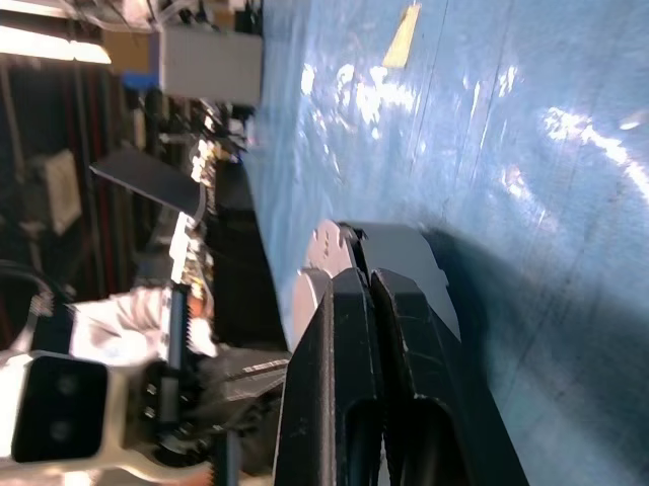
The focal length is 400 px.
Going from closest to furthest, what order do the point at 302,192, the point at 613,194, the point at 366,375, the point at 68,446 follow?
the point at 366,375 < the point at 613,194 < the point at 68,446 < the point at 302,192

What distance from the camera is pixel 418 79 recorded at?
0.529 ft

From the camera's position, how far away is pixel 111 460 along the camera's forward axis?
161mm

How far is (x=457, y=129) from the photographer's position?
0.135 metres

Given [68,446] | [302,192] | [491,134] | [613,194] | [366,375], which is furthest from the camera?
[302,192]

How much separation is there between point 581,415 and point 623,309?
27 mm

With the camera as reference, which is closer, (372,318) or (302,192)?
(372,318)

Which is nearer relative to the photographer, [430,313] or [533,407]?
[430,313]

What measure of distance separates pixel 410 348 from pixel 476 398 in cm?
1.2

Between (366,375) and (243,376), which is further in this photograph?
(243,376)

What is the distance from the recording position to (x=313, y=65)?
31.9cm

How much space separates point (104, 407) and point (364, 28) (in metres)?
0.222

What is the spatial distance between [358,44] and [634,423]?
211mm

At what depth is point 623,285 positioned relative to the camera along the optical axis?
0.081 meters

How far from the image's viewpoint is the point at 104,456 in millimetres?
160

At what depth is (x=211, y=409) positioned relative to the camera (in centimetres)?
17.1

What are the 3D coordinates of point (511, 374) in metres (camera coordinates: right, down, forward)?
(0.052, 0.036, 0.110)

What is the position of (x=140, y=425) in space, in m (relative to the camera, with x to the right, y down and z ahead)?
(-0.077, 0.077, 0.168)

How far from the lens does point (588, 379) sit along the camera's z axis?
0.290 ft

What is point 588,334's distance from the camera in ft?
0.290

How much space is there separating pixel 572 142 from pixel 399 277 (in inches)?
2.11

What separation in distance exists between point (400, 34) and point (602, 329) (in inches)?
5.74

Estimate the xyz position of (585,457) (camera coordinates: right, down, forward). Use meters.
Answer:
(0.059, 0.047, 0.088)
